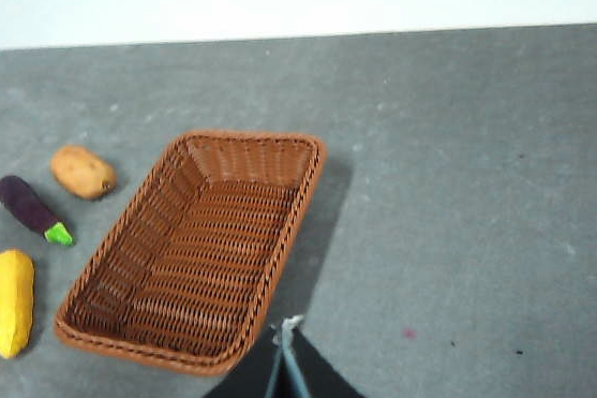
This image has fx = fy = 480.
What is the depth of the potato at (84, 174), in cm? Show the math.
Physical size ~ 8.0 cm
Edge pixels: (54, 154), (108, 190)
Size in the image = sqrt((108 - 54)**2 + (190 - 154)**2) = 65 px
Distance from the camera = focal length * physical size / size in the image = 480 * 8.0 / 65 = 59.1 cm
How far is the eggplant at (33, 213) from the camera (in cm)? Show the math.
Physical size ~ 3.3 cm
Edge pixels: (24, 224), (43, 204)
Size in the image = sqrt((43 - 24)**2 + (224 - 204)**2) = 28 px
Distance from the camera = focal length * physical size / size in the image = 480 * 3.3 / 28 = 56.6 cm
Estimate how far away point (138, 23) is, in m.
0.868
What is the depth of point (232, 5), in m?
0.800
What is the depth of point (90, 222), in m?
0.607
